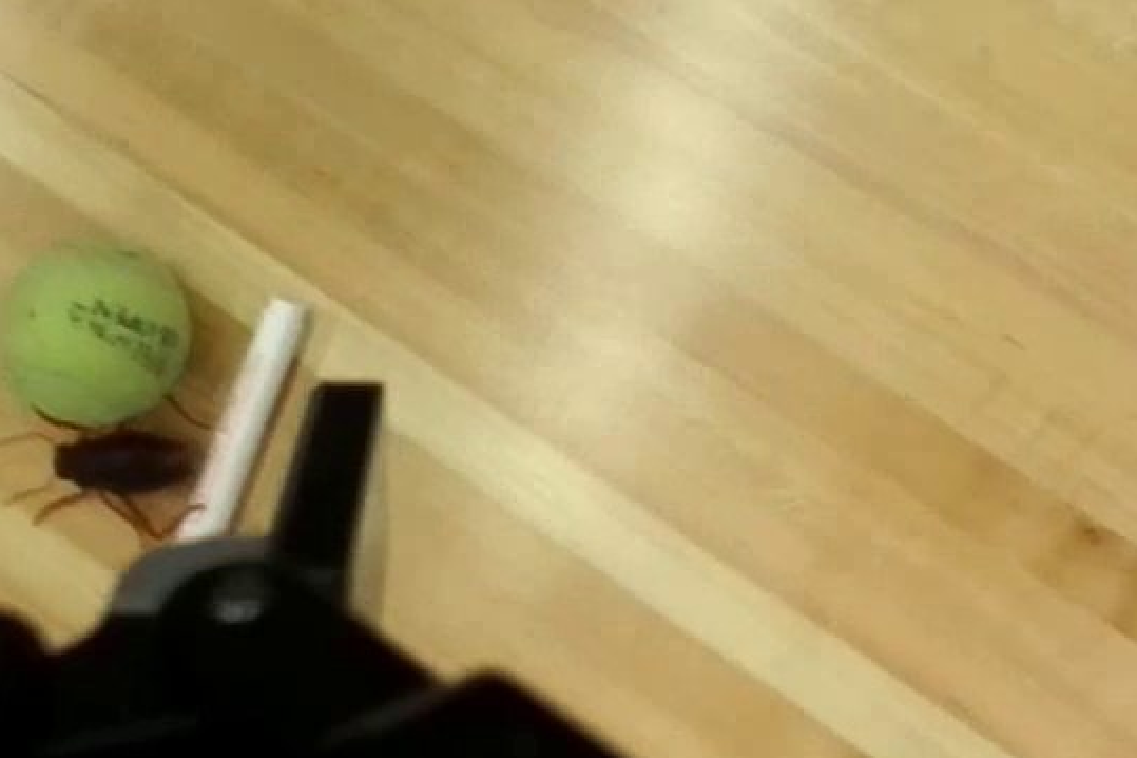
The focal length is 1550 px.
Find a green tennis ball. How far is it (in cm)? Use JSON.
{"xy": [98, 332], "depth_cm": 50.6}
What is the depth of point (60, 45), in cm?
58.2
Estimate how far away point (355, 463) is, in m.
0.136
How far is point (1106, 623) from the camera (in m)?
0.488
